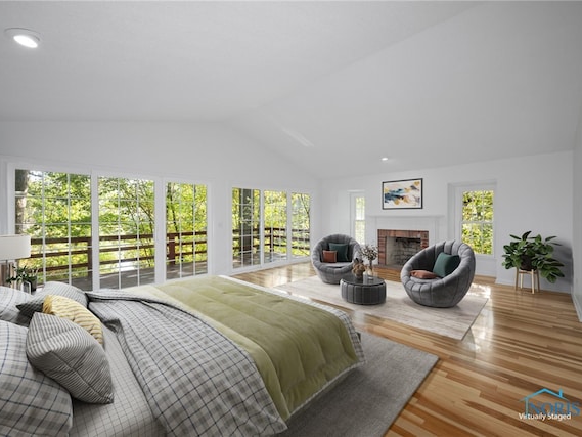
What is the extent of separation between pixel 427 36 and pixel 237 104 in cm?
271

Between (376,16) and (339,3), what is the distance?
0.47 m

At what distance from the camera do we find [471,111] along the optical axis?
3.82 meters

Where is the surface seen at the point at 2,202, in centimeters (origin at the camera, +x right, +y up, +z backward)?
(-336, 19, -343)

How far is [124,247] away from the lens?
14.5 feet

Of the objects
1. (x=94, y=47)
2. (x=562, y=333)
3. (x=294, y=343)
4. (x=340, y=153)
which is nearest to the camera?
(x=294, y=343)

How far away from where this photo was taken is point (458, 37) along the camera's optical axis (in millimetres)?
2708

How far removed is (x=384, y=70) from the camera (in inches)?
134

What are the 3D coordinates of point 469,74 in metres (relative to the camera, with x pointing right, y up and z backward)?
(2.15, 1.73, -3.19)

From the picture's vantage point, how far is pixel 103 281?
4295 mm

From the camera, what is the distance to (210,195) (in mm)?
5478

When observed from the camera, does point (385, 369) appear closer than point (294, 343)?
No

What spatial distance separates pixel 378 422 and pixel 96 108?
4.30m

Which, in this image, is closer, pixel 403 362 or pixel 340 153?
pixel 403 362

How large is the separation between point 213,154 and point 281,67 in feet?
9.17

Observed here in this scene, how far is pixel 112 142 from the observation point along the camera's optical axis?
4.25 m

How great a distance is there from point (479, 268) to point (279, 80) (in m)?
5.03

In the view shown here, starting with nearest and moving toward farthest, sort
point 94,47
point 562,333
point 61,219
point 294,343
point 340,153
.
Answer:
point 294,343 < point 94,47 < point 562,333 < point 61,219 < point 340,153

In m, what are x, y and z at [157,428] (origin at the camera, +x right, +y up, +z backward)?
(-0.58, -0.91, -1.23)

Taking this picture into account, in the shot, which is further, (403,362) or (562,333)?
(562,333)

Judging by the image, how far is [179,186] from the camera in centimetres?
504

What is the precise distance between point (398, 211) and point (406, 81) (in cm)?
336

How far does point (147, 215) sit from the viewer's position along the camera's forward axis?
4.65 metres
